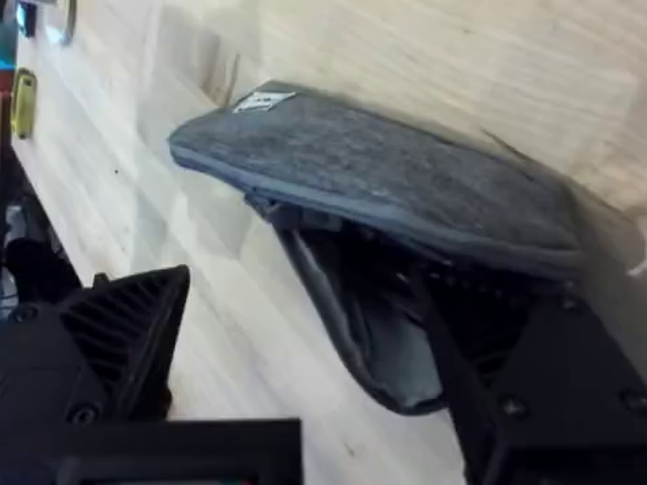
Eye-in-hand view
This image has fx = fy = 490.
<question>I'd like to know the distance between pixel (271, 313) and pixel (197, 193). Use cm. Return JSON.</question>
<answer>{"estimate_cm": 13.1}</answer>
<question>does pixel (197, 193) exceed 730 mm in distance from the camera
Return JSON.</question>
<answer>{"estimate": false}</answer>
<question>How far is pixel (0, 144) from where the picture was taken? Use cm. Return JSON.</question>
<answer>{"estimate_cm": 123.2}</answer>
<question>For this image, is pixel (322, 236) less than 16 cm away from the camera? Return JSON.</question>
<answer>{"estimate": false}</answer>
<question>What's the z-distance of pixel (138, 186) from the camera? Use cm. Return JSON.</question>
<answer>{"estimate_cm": 50.4}</answer>
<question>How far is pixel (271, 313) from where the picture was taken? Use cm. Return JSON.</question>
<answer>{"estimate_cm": 36.6}</answer>
